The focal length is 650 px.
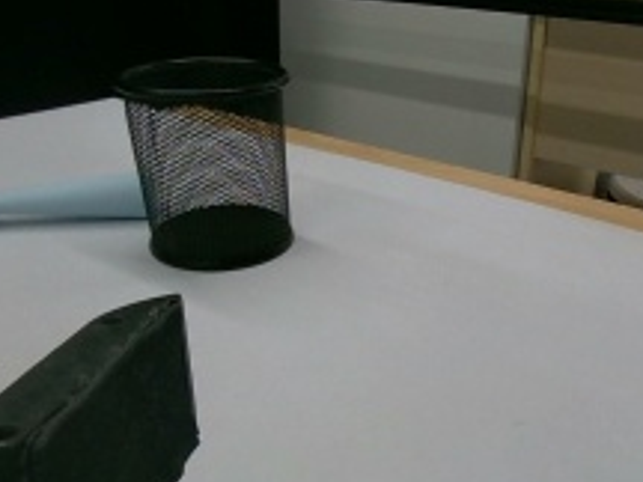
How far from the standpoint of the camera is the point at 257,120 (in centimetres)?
34.5

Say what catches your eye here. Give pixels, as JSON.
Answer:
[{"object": "mesh cup", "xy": [206, 159]}]

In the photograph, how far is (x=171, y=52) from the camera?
1.682 meters

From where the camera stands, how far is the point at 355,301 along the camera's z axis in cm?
33.2

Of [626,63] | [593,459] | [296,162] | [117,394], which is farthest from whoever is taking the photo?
[626,63]

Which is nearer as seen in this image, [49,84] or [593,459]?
[593,459]

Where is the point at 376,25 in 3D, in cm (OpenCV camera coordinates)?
(14.3, -53.8, 164.8)

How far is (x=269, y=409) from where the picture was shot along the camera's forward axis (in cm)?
25.6

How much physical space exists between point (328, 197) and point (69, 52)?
1261 millimetres

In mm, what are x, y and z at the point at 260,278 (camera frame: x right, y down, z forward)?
(-32, 21, 358)

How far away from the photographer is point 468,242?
394 millimetres

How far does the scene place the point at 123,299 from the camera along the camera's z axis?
343 millimetres

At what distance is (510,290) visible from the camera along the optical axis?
337mm

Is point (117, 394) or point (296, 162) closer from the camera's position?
point (117, 394)

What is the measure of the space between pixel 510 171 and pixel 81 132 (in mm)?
1139

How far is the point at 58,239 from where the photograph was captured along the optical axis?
1.351 ft

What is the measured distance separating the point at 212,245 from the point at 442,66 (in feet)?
4.356

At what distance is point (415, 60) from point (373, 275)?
1.354 meters
